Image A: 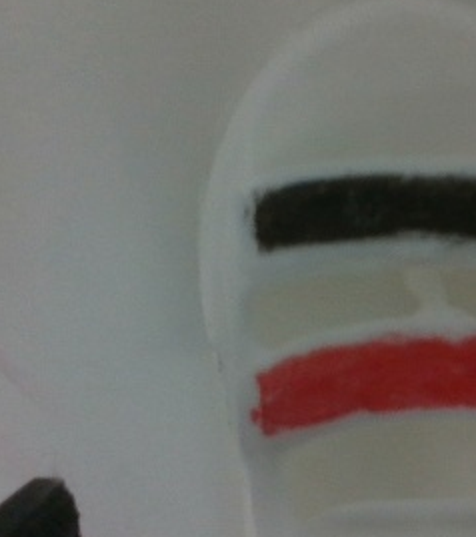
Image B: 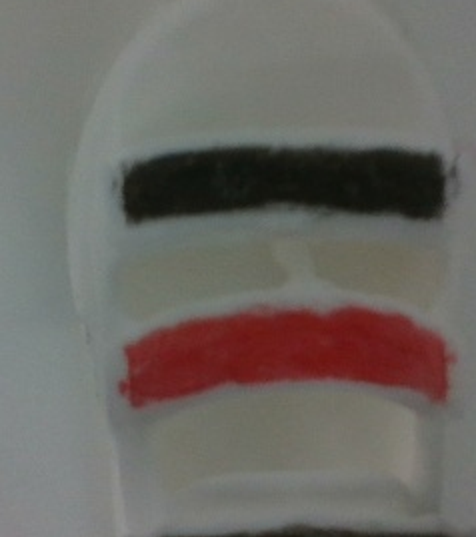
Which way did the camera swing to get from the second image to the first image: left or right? Left.
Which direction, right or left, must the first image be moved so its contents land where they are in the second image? Left.
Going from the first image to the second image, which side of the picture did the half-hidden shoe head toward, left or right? Left.
